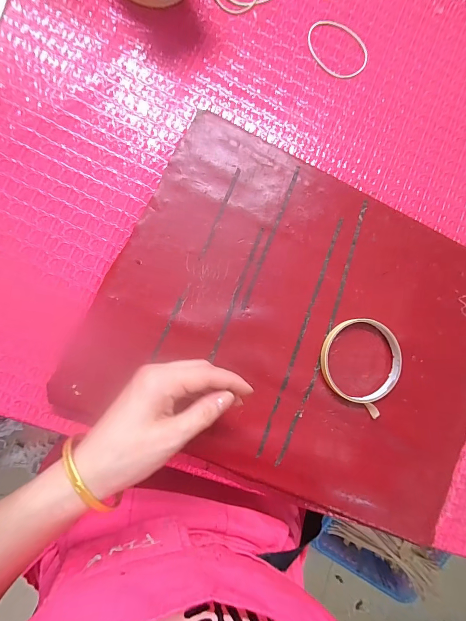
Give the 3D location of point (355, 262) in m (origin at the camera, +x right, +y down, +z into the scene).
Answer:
(0.126, -0.050, 0.323)

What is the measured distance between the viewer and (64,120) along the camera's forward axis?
0.982 feet

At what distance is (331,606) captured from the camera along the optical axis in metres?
1.10

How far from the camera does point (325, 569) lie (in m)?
1.13

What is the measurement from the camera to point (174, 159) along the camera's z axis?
29.4cm

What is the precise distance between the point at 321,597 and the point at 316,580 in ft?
0.20

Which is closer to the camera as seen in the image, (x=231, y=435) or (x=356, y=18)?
(x=231, y=435)

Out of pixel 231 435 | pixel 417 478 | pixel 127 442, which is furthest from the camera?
pixel 417 478

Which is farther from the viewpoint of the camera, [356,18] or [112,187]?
[356,18]

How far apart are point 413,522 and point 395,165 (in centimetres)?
38.7

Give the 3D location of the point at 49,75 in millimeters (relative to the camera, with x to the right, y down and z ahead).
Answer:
(-179, -230, 299)

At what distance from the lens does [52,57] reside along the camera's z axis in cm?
30.1

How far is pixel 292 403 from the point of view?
306 mm

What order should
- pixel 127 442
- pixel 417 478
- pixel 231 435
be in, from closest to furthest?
pixel 127 442 → pixel 231 435 → pixel 417 478

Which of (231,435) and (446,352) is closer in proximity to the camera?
(231,435)

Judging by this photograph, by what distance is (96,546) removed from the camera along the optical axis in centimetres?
26.8

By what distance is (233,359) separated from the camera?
29.8 cm

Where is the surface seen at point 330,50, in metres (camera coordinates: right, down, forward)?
(0.111, -0.295, 0.351)

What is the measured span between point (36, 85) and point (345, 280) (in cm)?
35.8

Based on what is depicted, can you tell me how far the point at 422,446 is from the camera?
1.075ft

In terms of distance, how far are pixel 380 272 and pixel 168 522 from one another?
12.48 inches

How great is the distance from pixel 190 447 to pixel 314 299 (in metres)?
0.18

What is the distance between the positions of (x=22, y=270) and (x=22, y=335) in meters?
0.06
